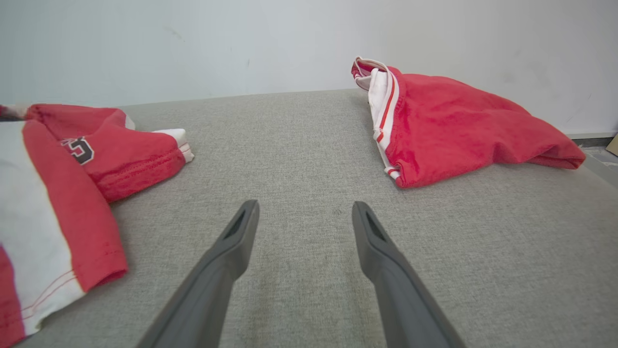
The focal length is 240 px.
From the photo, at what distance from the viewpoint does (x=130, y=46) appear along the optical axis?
55.0 cm

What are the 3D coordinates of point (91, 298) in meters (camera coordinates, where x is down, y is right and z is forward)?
(0.074, -0.127, 0.134)

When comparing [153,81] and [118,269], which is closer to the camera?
[118,269]

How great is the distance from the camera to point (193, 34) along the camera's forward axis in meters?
0.543

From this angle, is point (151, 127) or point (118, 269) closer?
point (118, 269)

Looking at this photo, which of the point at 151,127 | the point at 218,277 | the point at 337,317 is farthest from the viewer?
the point at 151,127

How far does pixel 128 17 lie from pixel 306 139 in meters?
0.576

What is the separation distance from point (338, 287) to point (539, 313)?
0.351ft

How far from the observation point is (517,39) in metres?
0.570

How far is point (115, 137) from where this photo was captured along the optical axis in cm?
18.1

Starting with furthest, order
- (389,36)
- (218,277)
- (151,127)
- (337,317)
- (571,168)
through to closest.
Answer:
1. (389,36)
2. (151,127)
3. (571,168)
4. (337,317)
5. (218,277)

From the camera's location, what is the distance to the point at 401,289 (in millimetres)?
68

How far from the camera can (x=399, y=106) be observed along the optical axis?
226 millimetres

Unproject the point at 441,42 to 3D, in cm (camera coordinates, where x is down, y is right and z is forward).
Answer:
(-31.8, 32.6, 57.3)

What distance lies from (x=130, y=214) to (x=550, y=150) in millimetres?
357

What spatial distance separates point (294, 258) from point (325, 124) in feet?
0.515

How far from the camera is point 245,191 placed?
0.629ft

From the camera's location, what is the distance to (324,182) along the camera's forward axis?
192mm

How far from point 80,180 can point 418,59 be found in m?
0.685

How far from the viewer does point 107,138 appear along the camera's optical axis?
17.8 cm

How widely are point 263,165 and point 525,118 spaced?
262mm

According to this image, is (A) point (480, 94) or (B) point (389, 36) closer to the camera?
(A) point (480, 94)

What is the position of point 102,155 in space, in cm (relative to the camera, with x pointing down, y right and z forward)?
(-1.2, -15.0, 17.1)
